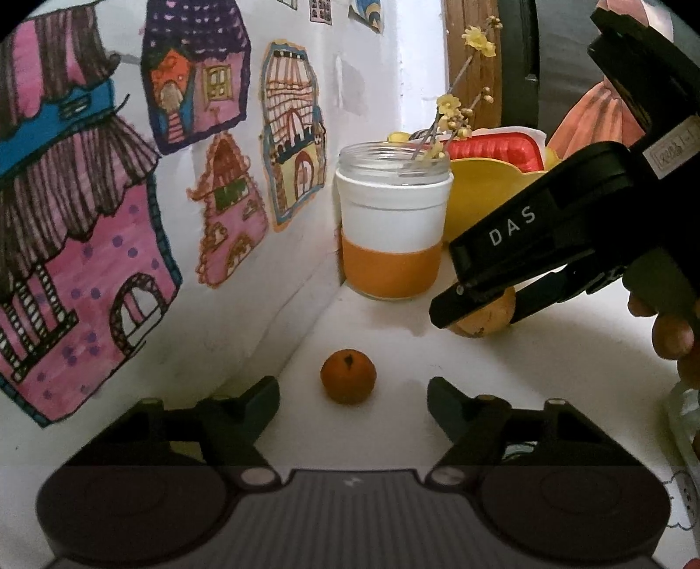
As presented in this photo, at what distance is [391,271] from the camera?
0.226 metres

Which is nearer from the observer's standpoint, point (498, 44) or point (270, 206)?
point (270, 206)

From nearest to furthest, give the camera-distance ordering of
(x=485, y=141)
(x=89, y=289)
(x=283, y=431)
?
(x=89, y=289) → (x=283, y=431) → (x=485, y=141)

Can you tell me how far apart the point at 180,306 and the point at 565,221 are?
0.129 m

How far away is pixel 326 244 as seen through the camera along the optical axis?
0.762 feet

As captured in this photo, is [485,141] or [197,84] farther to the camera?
[485,141]

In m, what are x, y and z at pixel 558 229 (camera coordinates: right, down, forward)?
(0.065, -0.024, 0.086)

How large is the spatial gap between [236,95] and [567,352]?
0.796 feet

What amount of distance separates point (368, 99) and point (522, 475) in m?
0.318

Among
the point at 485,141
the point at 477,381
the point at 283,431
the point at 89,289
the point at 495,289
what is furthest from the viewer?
the point at 485,141

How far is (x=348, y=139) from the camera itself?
0.777 feet

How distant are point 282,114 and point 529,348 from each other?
20.7 cm

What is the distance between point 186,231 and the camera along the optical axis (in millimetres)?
96

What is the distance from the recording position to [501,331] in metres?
0.211

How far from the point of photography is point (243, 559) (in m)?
0.034

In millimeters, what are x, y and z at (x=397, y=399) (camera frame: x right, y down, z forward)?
(24, 52, 170)

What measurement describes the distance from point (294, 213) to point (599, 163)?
0.480 feet

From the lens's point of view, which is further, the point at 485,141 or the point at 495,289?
the point at 485,141

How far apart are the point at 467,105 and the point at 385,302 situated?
32.6 centimetres

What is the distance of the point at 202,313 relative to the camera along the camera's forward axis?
0.359ft

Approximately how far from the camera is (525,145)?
0.236 meters

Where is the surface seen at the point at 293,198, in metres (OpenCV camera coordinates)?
(-0.032, -0.056, 0.166)

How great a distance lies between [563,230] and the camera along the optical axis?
0.086 meters
